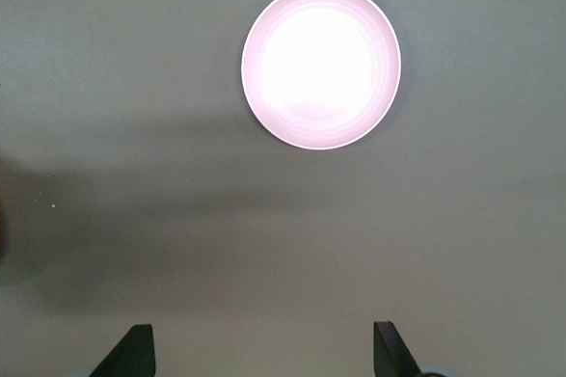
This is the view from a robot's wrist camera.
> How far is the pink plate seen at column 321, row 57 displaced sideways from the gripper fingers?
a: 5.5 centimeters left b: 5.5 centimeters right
b
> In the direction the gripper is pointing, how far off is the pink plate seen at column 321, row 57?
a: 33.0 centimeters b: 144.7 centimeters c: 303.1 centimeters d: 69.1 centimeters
a
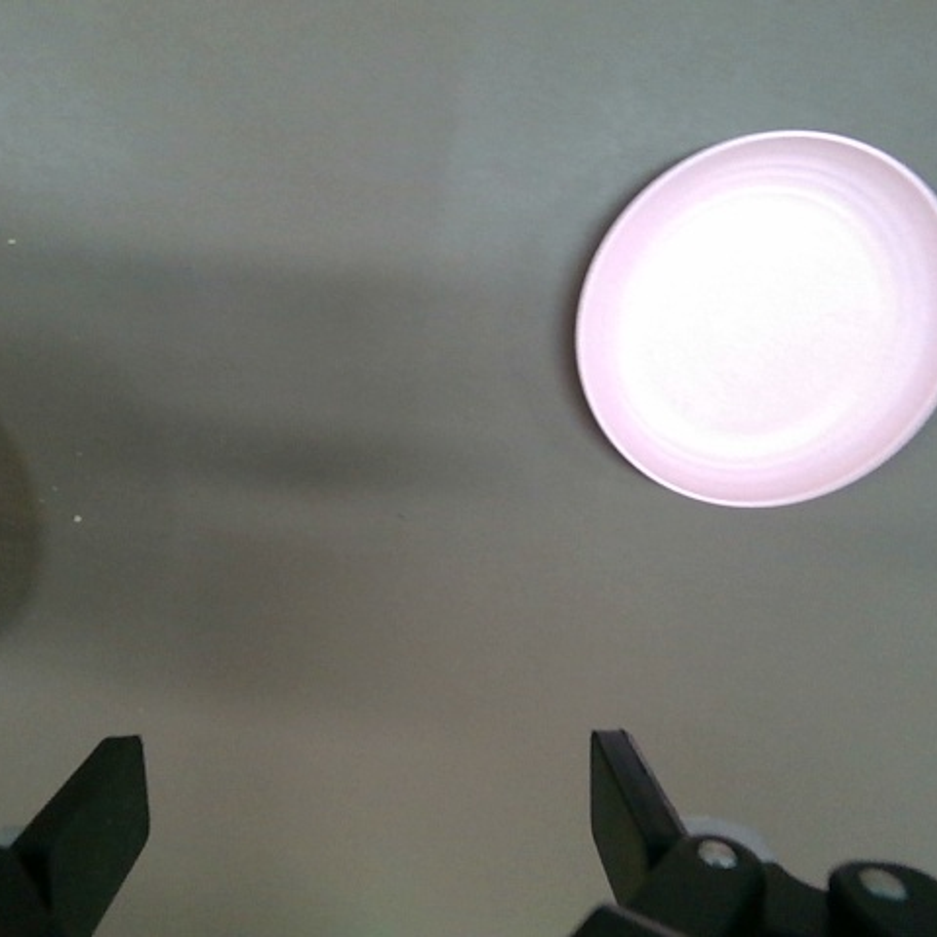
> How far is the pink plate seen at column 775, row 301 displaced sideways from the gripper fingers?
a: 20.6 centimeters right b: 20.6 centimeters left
a
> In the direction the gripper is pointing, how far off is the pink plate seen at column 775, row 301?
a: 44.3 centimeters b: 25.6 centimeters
b
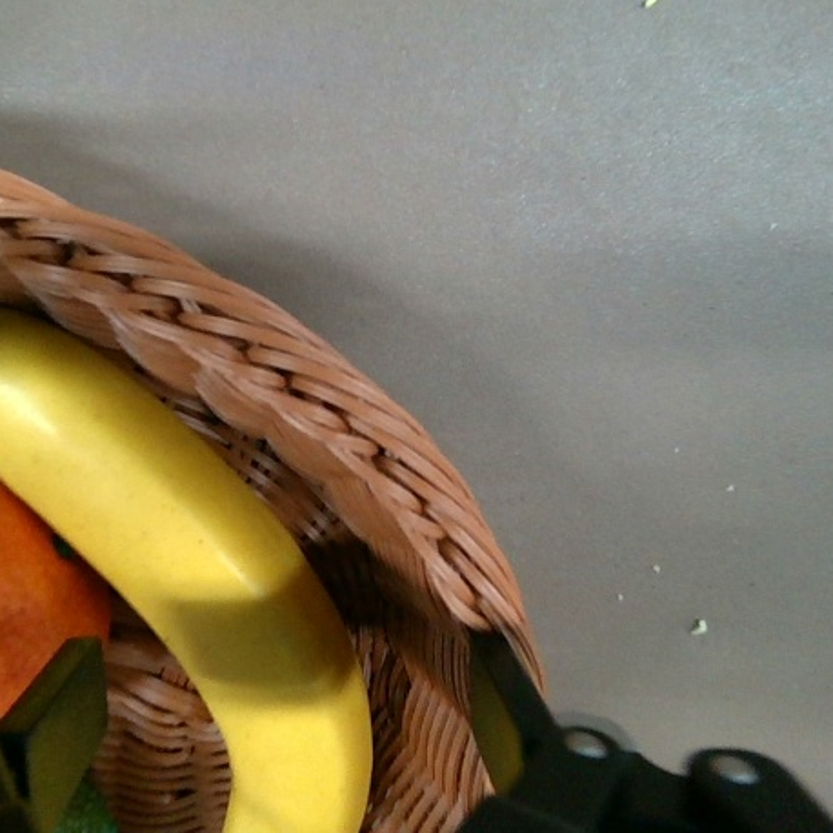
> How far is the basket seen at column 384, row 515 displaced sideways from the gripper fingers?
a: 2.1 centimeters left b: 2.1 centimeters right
b
